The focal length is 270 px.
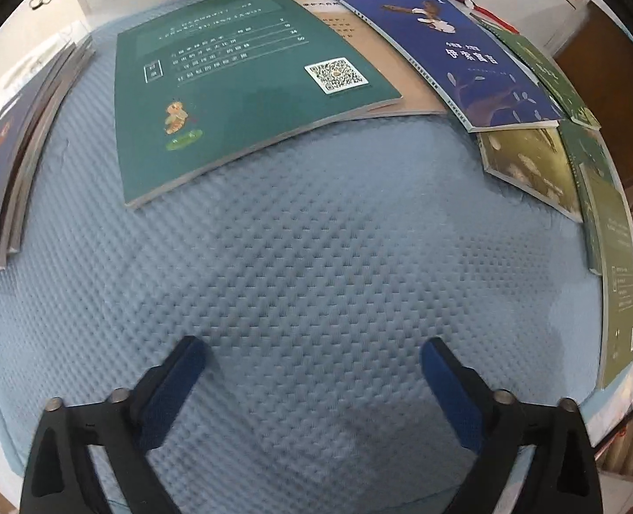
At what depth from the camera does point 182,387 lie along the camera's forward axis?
83 mm

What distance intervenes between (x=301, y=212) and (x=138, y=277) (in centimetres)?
8.7

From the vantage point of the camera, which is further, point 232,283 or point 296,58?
point 296,58

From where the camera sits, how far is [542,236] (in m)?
0.160

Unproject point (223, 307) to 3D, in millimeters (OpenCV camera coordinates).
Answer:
(-42, 23, 116)

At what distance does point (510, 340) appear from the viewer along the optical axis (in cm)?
13.6

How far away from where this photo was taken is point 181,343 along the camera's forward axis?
0.096 meters

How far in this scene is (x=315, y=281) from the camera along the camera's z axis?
0.411 feet

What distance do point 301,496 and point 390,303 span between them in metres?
0.112

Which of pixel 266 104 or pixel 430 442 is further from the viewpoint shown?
pixel 266 104

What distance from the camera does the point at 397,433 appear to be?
0.114 metres

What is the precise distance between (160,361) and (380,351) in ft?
0.344

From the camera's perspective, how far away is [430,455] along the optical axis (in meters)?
0.112

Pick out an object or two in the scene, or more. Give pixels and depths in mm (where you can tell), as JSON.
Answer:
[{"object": "tan book", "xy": [357, 30]}, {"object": "olive-yellow illustrated book", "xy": [528, 167]}, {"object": "bare blue quilted mat", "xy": [313, 277], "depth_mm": 125}, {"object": "teal book", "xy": [242, 87], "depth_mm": 141}, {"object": "royal-blue book", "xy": [458, 57]}]

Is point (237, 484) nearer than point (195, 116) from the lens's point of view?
Yes

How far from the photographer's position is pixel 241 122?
13.7 cm

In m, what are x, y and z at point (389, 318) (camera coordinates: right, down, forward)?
(0.035, 0.030, 0.127)

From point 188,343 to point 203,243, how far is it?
48 millimetres
